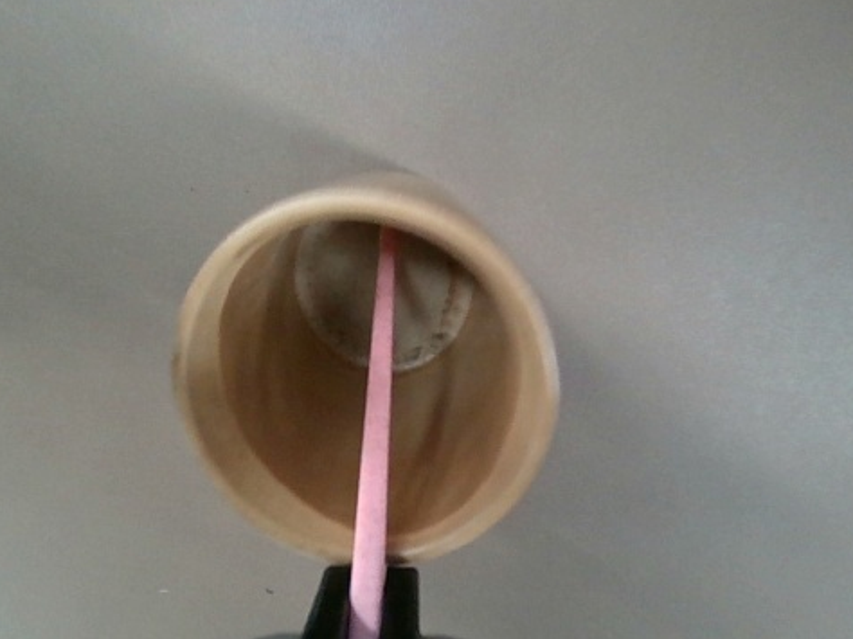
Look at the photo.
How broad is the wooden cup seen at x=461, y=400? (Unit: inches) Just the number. 3.1
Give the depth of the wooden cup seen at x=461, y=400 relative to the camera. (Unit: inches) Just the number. 8.1
